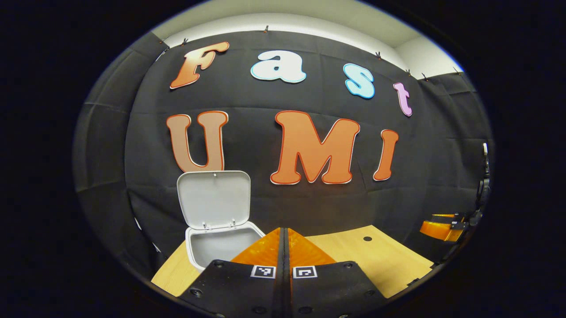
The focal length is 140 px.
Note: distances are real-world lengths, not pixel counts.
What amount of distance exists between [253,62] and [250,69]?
0.053 m

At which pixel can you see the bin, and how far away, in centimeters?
[221, 247], 38.1 centimeters

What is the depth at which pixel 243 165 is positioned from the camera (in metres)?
0.529

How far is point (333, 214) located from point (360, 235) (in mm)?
298

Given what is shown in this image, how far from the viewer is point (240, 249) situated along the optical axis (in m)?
0.429

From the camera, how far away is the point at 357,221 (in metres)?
0.730

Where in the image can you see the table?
(375,260)

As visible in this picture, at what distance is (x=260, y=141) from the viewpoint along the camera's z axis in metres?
0.517

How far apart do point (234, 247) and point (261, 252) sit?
44.9cm

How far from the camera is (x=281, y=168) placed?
0.549 m

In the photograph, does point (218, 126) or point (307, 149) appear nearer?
point (218, 126)

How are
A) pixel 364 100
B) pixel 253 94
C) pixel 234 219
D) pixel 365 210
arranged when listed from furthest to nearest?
1. pixel 365 210
2. pixel 364 100
3. pixel 253 94
4. pixel 234 219

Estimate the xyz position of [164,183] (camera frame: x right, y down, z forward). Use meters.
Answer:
(-0.571, 0.105, 0.494)

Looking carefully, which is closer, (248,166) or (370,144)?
(248,166)

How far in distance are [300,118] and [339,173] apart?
0.319m

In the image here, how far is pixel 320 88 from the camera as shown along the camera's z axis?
0.510 meters

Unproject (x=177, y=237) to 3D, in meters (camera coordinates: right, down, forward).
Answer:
(-0.654, 0.518, 0.575)

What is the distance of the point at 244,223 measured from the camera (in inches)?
16.57

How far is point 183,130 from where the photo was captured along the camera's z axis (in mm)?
463
